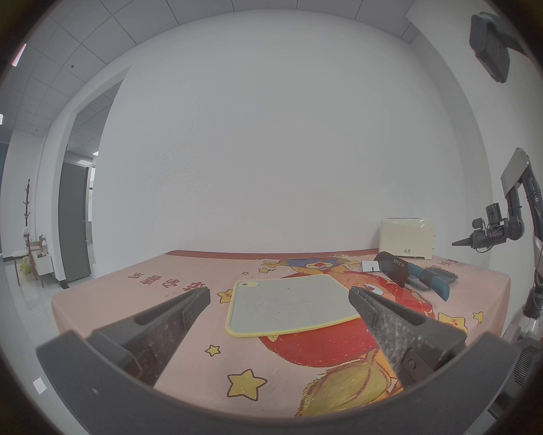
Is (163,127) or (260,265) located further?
(163,127)

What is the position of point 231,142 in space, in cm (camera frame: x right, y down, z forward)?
(-19.7, -36.3, 67.3)

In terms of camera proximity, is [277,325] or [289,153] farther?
[289,153]

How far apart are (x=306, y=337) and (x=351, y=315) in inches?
3.59

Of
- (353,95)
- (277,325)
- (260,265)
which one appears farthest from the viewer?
(353,95)

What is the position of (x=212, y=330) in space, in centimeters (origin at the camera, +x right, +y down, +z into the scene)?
(-9.1, 17.3, 18.9)

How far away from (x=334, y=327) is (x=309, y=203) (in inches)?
21.27

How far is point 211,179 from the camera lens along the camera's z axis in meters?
0.679

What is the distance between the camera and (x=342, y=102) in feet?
2.125

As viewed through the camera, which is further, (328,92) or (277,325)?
(328,92)

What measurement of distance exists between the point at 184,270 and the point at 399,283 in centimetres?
61.1

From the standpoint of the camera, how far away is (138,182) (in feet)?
2.241

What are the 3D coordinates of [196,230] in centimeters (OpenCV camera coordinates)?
(-35.8, 6.3, 68.1)

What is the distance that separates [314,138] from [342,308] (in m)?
0.707

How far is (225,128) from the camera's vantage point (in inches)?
26.31

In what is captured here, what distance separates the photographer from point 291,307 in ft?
0.833

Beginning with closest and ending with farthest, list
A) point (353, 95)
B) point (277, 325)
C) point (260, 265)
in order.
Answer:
point (277, 325), point (260, 265), point (353, 95)

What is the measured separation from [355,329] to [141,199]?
103.1 cm

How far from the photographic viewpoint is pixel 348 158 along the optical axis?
66.5cm

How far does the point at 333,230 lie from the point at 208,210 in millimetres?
594

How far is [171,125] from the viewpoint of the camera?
667 mm

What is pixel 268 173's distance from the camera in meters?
0.675

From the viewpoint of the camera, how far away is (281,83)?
25.27 inches
